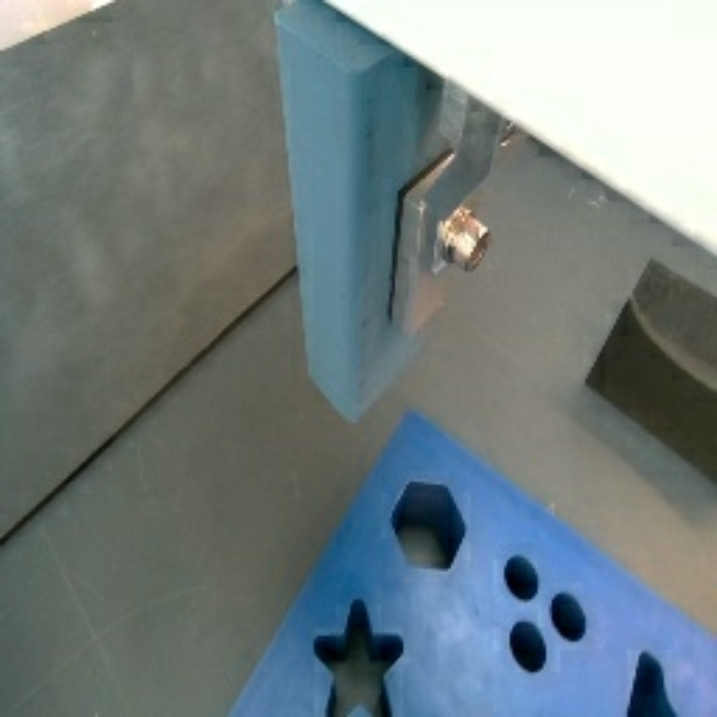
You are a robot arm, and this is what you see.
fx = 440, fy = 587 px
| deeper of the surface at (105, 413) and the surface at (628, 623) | The surface at (105, 413) |
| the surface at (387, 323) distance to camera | 0.144 m |
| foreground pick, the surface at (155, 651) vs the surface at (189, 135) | The surface at (155, 651) |
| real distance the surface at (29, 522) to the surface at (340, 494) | 0.222 m |
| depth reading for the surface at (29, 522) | 0.309 m |
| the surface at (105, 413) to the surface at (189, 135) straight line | 0.182 m |
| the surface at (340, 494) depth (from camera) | 0.318 m |
